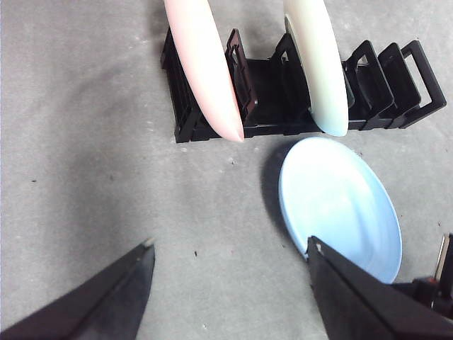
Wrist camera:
(1) Please say distance from gripper finger tip until the blue plate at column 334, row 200. (Unit: centimeters)
Solution: Looks like 35.5cm.
(2) Robot, how far are your fingertips from the black rack at column 271, row 90, in centimeters?
Solution: The gap is 37.5cm.
